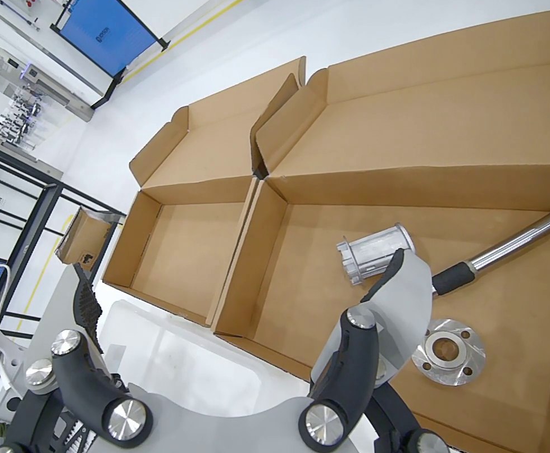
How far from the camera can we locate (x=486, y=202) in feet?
0.881

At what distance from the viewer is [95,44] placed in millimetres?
3189

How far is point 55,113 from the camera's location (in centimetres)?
379.6

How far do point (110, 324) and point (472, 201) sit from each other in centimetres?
63.3

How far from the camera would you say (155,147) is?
586 mm

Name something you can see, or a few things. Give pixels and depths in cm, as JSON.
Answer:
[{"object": "black grip", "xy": [454, 278], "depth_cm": 25.7}]

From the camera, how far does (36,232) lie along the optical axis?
3.664 ft

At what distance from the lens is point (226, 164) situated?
1.440 ft

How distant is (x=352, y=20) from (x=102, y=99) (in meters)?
3.666

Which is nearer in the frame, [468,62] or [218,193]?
[468,62]

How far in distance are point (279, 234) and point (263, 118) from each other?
16.4 cm

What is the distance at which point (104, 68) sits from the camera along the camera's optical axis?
3.518 meters

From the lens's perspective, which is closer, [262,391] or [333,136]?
[262,391]

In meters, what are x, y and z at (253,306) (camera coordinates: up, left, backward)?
(-0.110, 0.032, -0.361)

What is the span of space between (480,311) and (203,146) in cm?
49.8

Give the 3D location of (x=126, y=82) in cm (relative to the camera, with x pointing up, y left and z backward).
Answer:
(202.0, 208.1, -352.2)

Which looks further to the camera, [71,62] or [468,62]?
[71,62]

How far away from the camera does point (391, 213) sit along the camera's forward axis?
1.070ft
